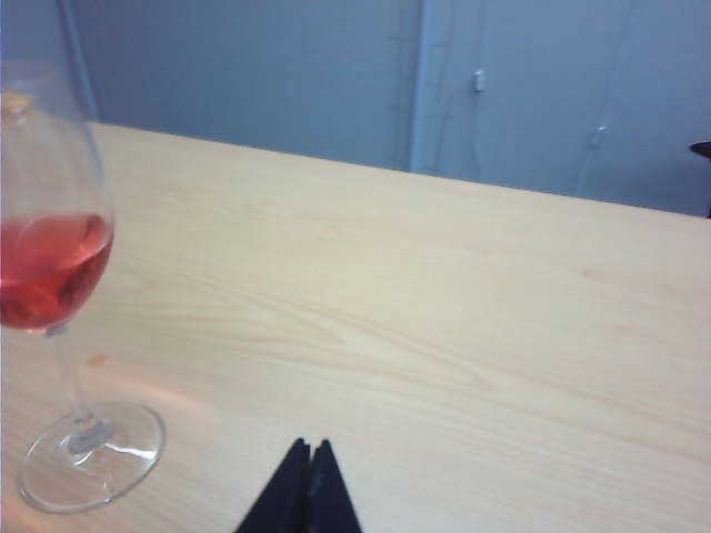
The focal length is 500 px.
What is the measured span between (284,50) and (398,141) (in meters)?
0.552

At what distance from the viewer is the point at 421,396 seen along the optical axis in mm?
327

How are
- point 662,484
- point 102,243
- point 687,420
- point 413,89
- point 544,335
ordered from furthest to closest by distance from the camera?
1. point 413,89
2. point 544,335
3. point 687,420
4. point 662,484
5. point 102,243

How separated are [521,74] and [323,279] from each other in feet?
4.873

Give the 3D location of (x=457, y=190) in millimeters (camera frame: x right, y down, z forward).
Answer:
(121, -94, 640)

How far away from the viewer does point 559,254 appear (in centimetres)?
49.6

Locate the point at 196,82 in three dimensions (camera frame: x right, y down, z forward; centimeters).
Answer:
(-70.2, -77.2, 214.9)

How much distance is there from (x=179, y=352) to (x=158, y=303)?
0.225ft

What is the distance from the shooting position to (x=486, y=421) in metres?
0.310

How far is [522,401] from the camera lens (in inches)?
12.80

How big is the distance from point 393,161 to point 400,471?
1.789 metres

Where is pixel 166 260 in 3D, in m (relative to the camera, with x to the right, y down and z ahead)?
(-0.183, -0.004, 0.472)

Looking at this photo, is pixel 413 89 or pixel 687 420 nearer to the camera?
pixel 687 420

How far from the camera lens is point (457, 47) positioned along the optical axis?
170.7cm

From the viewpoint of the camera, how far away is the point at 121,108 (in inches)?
93.20

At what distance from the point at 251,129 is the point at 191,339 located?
1.916m

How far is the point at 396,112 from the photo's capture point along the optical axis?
1.888 m

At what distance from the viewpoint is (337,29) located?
1826 mm

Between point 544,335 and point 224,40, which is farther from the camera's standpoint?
point 224,40

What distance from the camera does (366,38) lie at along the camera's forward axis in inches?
70.95

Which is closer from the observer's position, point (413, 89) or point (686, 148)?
point (686, 148)

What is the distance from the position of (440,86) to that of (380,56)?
242 mm

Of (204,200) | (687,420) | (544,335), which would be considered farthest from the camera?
(204,200)
